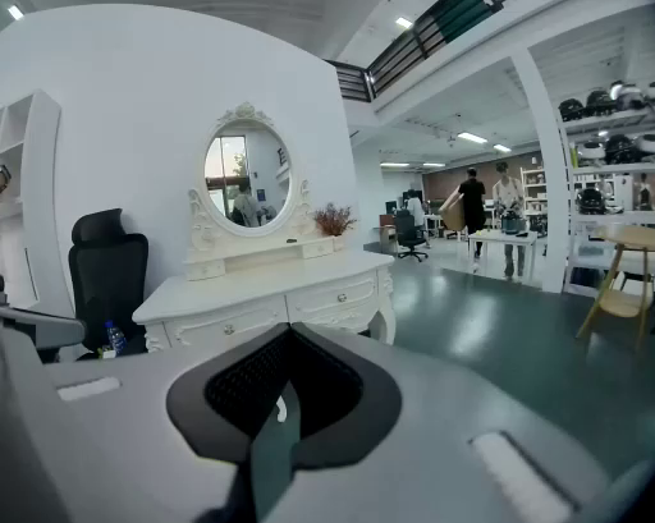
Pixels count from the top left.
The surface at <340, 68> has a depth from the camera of 2.46 m.
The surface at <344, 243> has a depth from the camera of 1.10 m.
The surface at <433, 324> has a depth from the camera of 1.57 m.
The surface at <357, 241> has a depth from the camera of 1.26 m.
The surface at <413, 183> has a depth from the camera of 4.79 m.
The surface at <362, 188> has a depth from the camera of 4.06 m.
